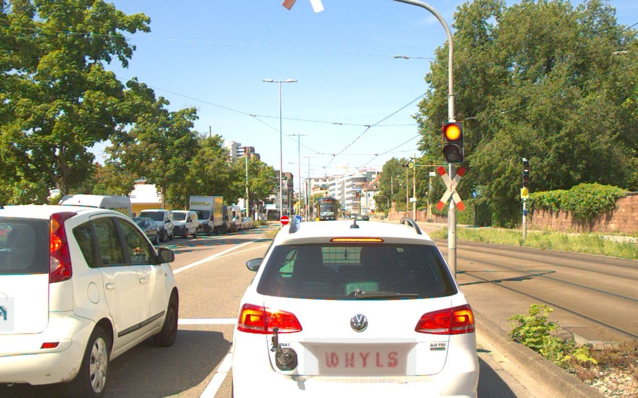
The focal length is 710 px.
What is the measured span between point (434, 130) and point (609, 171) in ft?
48.2

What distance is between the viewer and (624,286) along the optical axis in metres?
12.8

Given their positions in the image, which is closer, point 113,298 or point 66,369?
point 66,369

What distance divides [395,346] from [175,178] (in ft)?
172

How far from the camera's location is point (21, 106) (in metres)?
31.6

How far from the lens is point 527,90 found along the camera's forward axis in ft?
165

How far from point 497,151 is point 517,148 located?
71.2 inches

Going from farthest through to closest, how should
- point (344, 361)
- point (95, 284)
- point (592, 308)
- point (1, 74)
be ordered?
point (1, 74) > point (592, 308) > point (95, 284) > point (344, 361)

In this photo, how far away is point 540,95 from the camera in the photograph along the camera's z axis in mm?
50596

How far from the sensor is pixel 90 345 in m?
5.35

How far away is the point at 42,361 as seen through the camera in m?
5.18

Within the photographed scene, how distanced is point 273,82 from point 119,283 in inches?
1723

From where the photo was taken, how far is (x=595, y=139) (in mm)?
49583

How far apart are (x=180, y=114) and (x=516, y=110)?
25858 millimetres

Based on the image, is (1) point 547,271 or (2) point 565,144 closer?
(1) point 547,271

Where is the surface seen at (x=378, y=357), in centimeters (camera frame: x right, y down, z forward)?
(38, 97, 453)

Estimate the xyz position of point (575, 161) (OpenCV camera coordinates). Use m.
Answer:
(18.37, -2.55, 50.66)

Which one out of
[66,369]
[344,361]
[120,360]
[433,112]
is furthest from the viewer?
[433,112]

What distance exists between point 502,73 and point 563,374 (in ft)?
172

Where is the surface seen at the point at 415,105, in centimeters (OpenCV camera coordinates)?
(805, -746, 5963)

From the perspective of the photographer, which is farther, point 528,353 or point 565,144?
point 565,144

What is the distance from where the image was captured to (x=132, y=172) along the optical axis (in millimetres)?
46940

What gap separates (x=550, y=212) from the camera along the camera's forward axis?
46.2 meters
